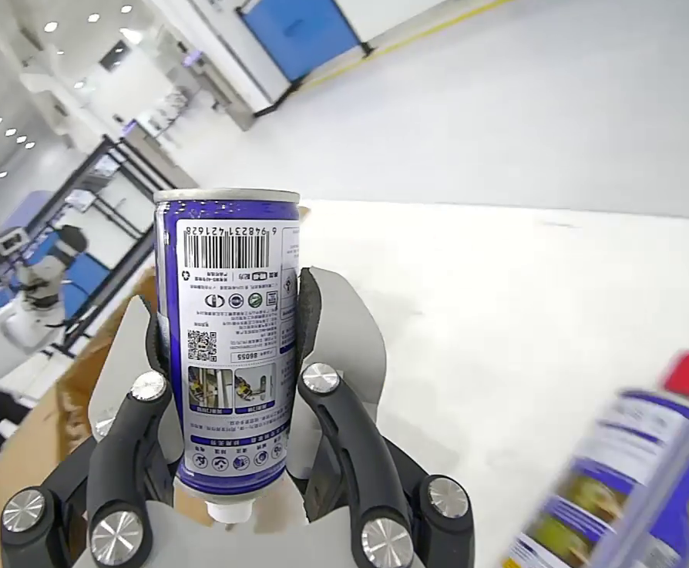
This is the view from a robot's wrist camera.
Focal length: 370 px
**Question:** Less than 1100 millimeters between the lens and the spot at <353, 168>? Write 1 for yes and 0 for no.
**Answer:** 0

**Question:** how far away is the spot at <588, 22> from the blue spray can at <231, 266>
Use mm.
**Answer:** 2350 millimeters

**Question:** Out of the spot at <419, 489> and the spot at <588, 22>, which one is the farther away?
**Answer:** The spot at <588, 22>

**Question:** Quick check: how far is the spot at <5, 337> from the spot at <535, 287> in mm?
**Answer:** 791 millimeters

**Question:** For my depth test, please say which of the spot at <535, 287> and the blue spray can at <231, 266> is the farther object.
**Answer:** The spot at <535, 287>

